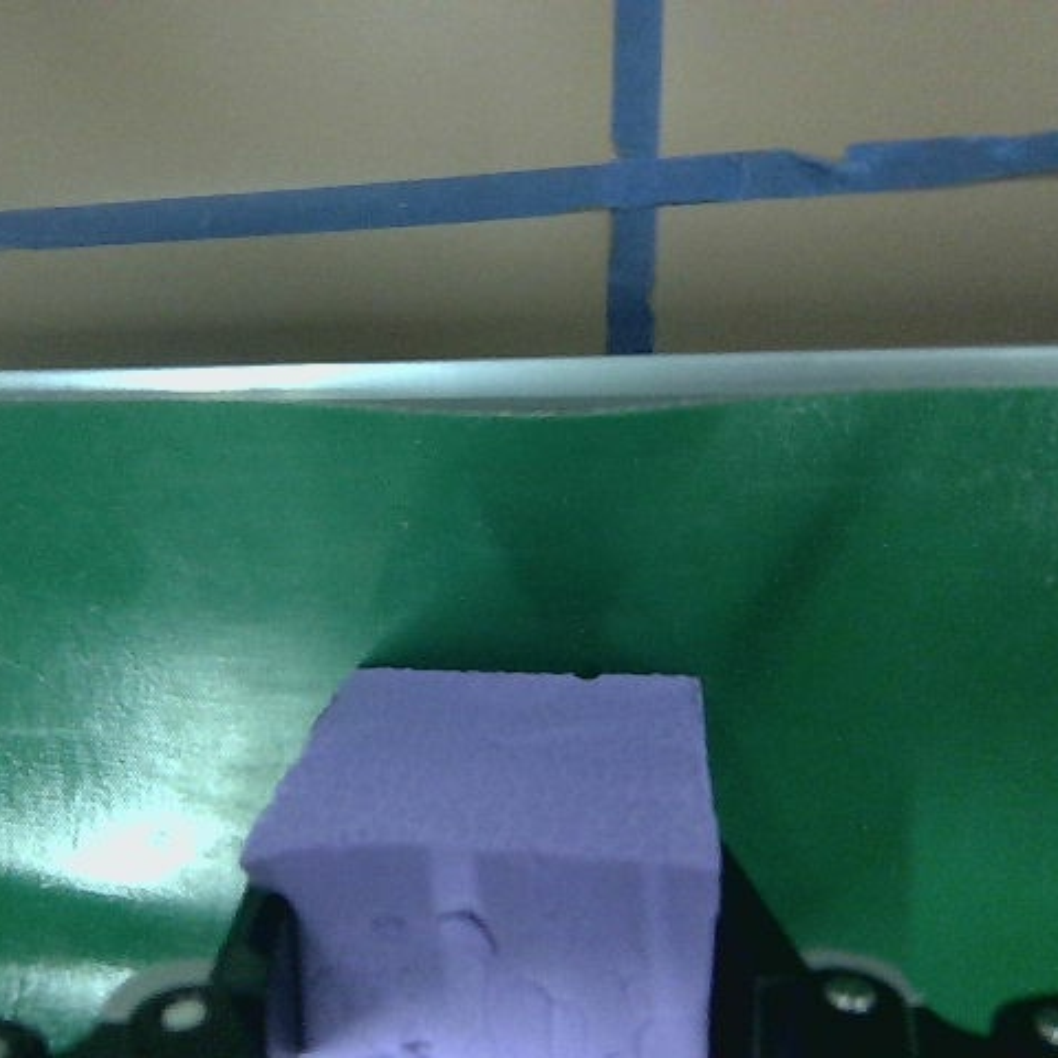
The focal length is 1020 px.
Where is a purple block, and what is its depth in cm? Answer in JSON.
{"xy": [508, 838], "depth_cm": 13.3}
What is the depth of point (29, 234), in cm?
25.6
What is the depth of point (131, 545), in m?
0.185
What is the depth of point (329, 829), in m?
0.137
